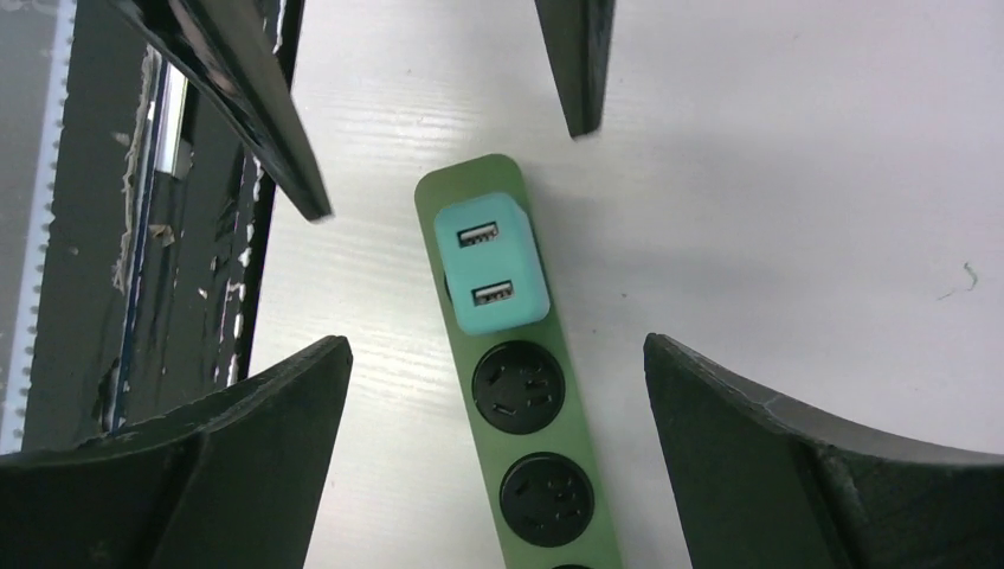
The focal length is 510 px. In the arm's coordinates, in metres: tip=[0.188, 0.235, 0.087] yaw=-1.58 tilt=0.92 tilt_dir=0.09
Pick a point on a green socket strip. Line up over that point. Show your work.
Green socket strip: pixel (552, 520)
Where the gripper would land: (512, 332)
Gap right in the picture ~ 0.016 m
Gap up in the picture ~ -0.072 m
Picture right, in the arm's axes = (cos(yaw), sin(yaw)) = (cos(-1.58), sin(-1.58)) = (-0.009, -1.000)
Picture up, in the arm's axes = (-sin(yaw), cos(yaw)) = (1.000, -0.009)
Move = gap right * picture right + gap up * picture up = 0.016 * (-0.009, -1.000) + (-0.072) * (1.000, -0.009) = (-0.072, -0.015) m
Goal = tip + move = (0.188, 0.235) + (-0.072, -0.015) = (0.116, 0.220) m
Distance to move = sqrt((-0.072)**2 + (-0.015)**2) = 0.074 m
Lined up already (within 0.02 m)? 0.074 >= 0.02, so no
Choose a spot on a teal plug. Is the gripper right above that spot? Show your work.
Teal plug: pixel (496, 285)
Where the gripper would land: (512, 332)
Gap right in the picture ~ 0.000 m
Gap up in the picture ~ 0.018 m
Picture right, in the arm's axes = (cos(yaw), sin(yaw)) = (cos(-1.58), sin(-1.58)) = (-0.009, -1.000)
Picture up, in the arm's axes = (-sin(yaw), cos(yaw)) = (1.000, -0.009)
Move = gap right * picture right + gap up * picture up = 0.000 * (-0.009, -1.000) + 0.018 * (1.000, -0.009) = (0.018, 0.000) m
Goal = tip + move = (0.188, 0.235) + (0.018, 0.000) = (0.206, 0.235) m
Distance to move = sqrt(0.018**2 + 0.000**2) = 0.018 m
Lined up (within 0.02 m)? 0.018 < 0.02, so yes
